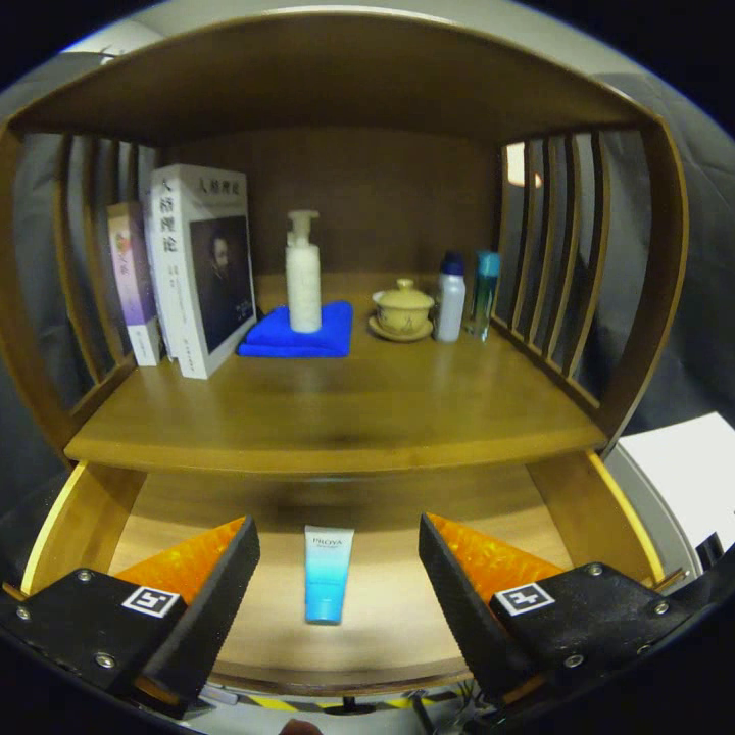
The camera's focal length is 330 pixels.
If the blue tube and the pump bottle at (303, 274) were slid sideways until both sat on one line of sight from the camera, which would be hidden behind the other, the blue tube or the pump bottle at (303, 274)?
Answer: the pump bottle
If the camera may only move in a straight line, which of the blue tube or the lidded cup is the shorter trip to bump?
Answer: the blue tube
